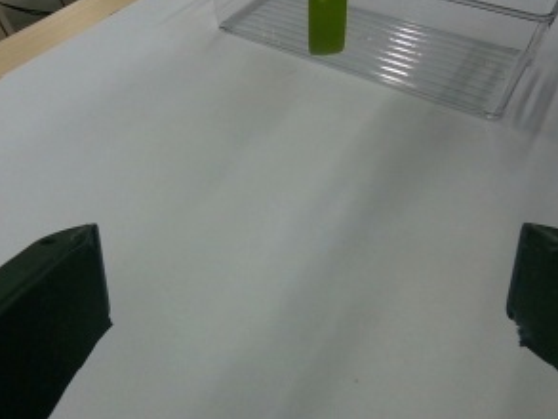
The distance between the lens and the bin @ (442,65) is 13.0 inches.
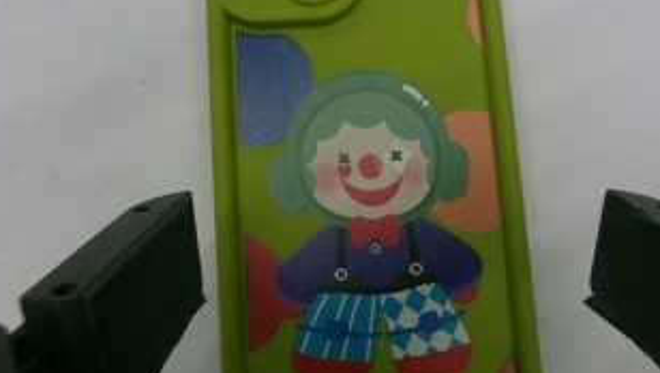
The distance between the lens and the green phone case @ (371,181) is 4.6 inches.
